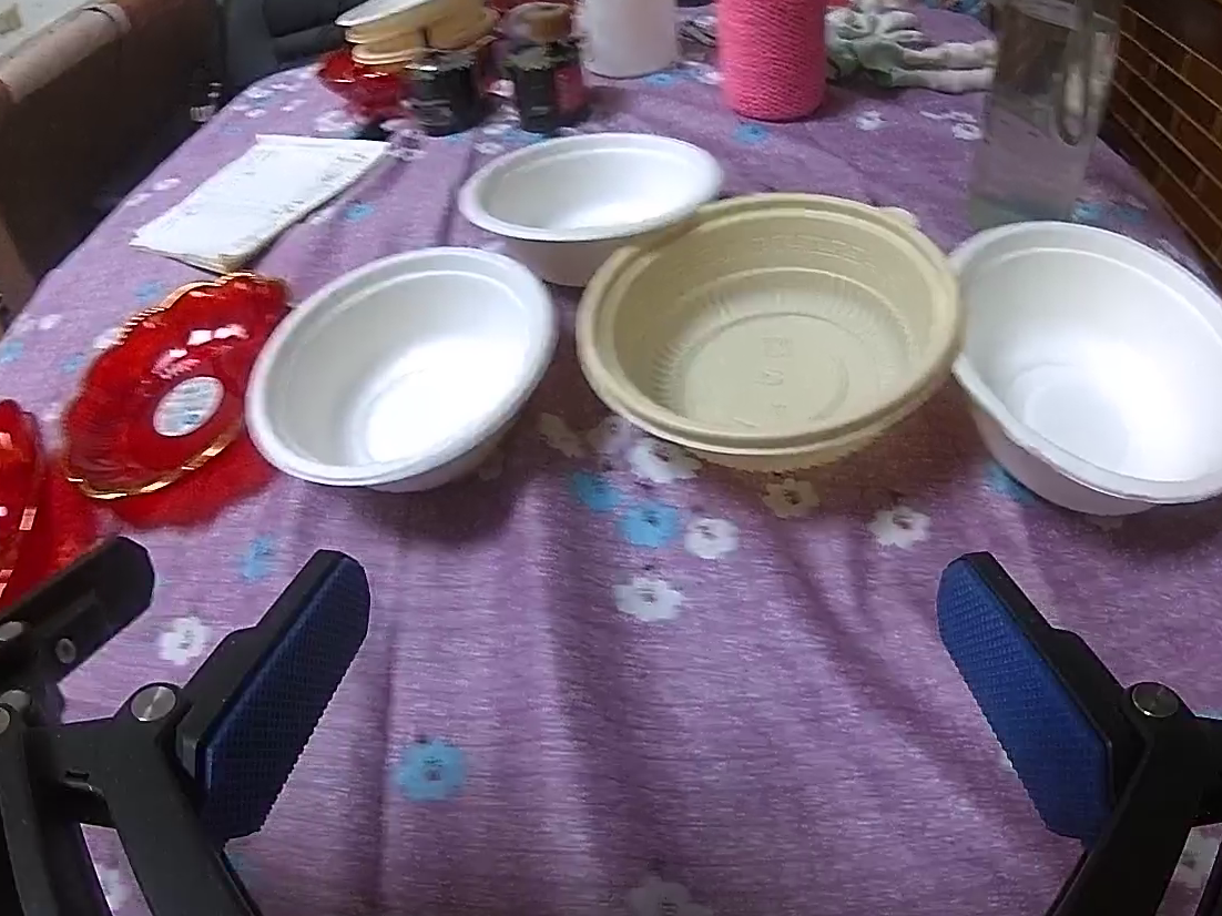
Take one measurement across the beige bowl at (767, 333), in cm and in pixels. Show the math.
Actual span ≈ 13.9 cm
Edge pixels: (577, 340), (960, 324)
Apparent span = √((960 − 577)² + (340 − 324)²) = 383 px
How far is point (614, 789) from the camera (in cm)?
17.1
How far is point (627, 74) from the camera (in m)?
0.547
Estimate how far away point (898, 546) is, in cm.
22.4
